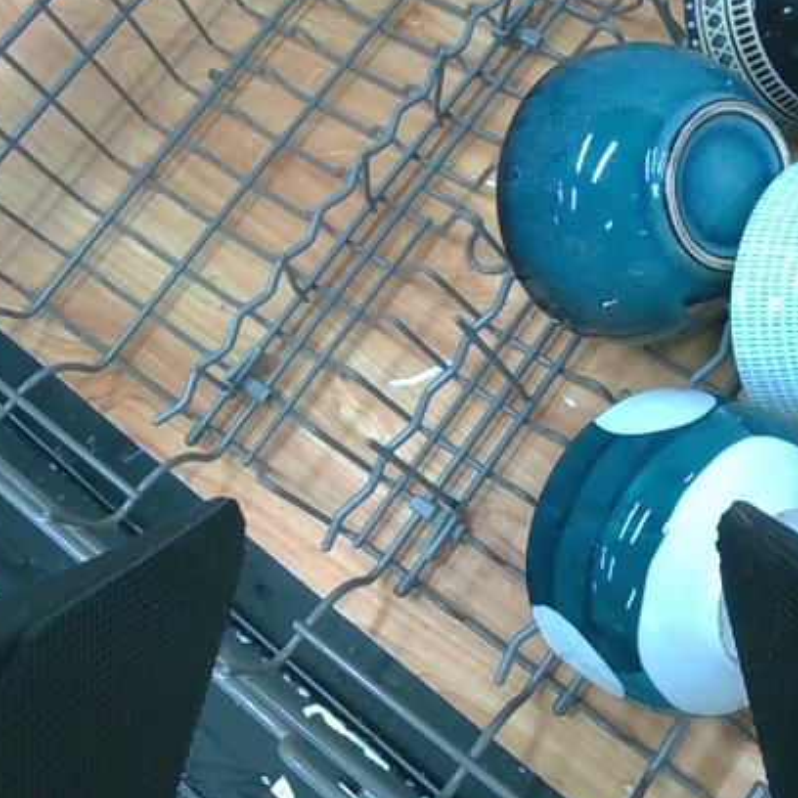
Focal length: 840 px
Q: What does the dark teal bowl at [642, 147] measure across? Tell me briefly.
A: About 95 millimetres across.
